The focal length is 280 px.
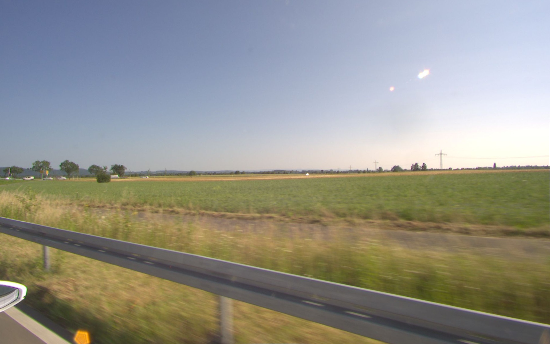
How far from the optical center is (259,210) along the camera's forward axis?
40.0 ft

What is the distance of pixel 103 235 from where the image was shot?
282 inches

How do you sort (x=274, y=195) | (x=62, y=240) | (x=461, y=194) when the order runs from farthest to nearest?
(x=274, y=195) → (x=461, y=194) → (x=62, y=240)

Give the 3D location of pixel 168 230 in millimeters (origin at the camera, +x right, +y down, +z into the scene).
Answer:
(-2390, 1143, 6270)

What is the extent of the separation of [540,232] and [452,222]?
6.25ft

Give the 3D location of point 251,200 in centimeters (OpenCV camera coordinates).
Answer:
(-134, 126, 1611)

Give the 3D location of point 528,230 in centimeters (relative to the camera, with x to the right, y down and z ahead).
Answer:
(635, 128, 706)

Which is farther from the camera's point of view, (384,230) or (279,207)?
(279,207)

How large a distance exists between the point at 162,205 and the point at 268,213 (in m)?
6.71

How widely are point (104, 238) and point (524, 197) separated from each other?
1563cm

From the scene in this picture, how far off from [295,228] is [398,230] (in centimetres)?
300

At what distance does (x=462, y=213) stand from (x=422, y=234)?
1.95 metres

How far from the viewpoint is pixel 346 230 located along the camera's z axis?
27.7 feet

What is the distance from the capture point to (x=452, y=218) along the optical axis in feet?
27.4

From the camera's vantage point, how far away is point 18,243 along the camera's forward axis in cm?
685

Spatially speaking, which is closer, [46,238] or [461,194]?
[46,238]

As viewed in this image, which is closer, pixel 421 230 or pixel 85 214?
pixel 421 230

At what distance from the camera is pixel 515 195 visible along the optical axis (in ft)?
41.9

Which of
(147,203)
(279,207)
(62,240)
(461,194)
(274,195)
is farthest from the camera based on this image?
(274,195)

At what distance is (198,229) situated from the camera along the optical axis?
6409 millimetres

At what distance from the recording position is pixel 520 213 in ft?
27.1

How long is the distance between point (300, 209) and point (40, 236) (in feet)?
26.7

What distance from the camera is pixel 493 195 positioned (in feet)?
42.5
